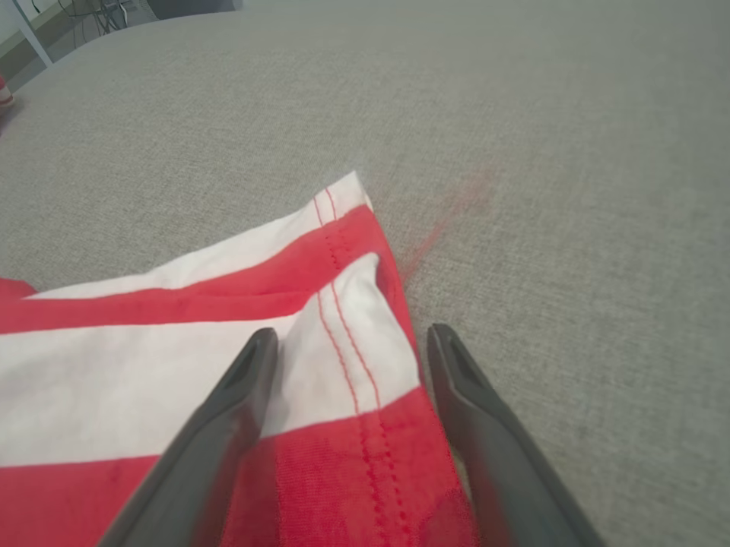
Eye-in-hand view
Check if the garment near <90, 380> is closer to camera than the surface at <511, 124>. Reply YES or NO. YES
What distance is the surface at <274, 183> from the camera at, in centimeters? 14.6 cm
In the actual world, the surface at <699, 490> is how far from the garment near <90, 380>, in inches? 6.1 in
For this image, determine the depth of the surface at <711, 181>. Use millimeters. 105 mm
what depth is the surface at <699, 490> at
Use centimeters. 6.8 cm
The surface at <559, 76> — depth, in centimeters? 14.6 cm
